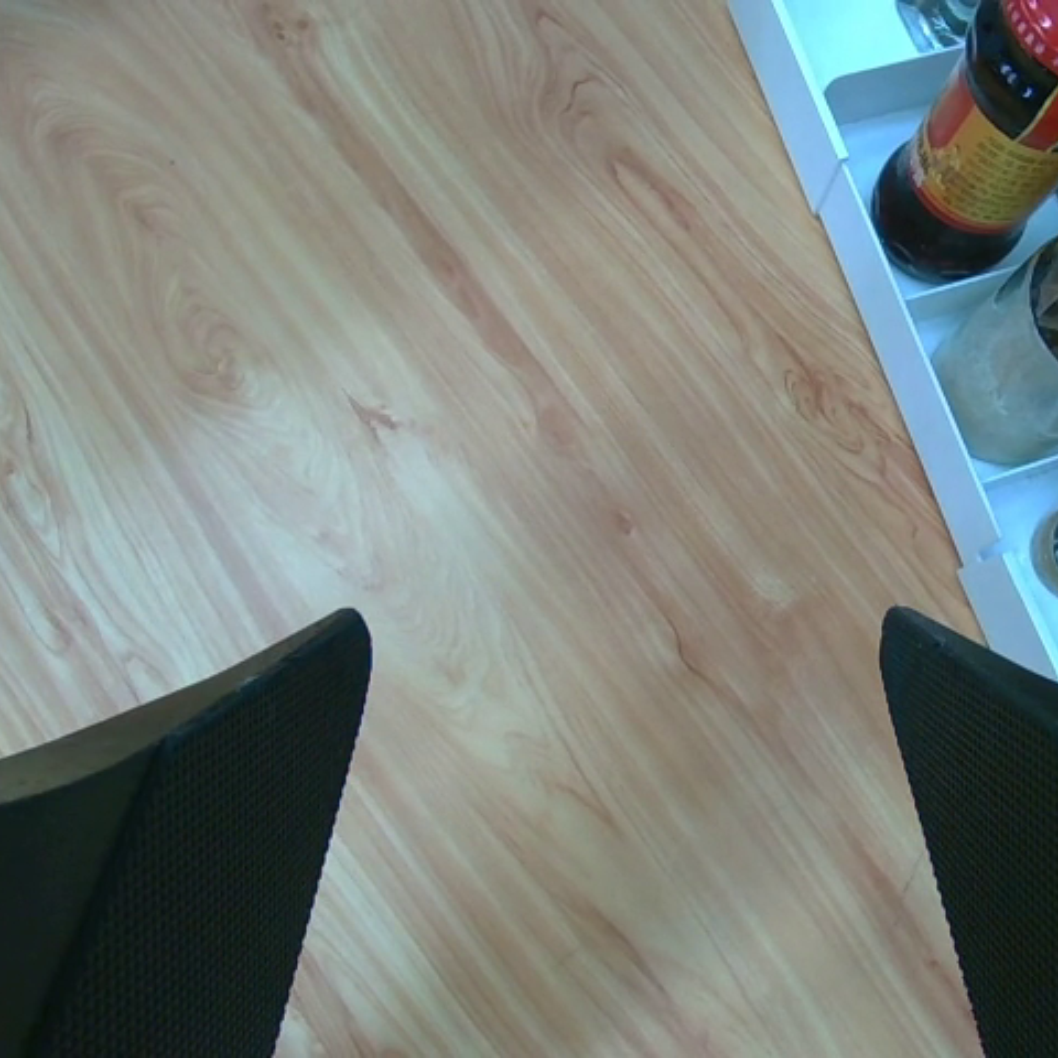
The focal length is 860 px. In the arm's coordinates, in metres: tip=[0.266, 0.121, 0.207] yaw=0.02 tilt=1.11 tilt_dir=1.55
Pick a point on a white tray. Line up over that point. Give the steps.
White tray: at (845, 78)
Going straight down, the gripper lands at: (581, 697)
Offset right in the image ≈ 0.105 m
Offset up in the image ≈ 0.257 m
Image right, in the arm's axes = (cos(yaw), sin(yaw)) = (cos(0.02), sin(0.02)) = (1.000, 0.020)
Image up, in the arm's axes = (-sin(yaw), cos(yaw)) = (-0.020, 1.000)
Move = offset right × image right + offset up × image up = 0.105 × (1.000, 0.020) + 0.257 × (-0.020, 1.000) = (0.100, 0.259) m
New position = tip + move = (0.266, 0.121) + (0.100, 0.259) = (0.366, 0.380) m
Length of the move = √(0.100² + 0.259²) = 0.278 m
Lined up to begin with (within 0.02 m)? 0.278 ≥ 0.02, so no
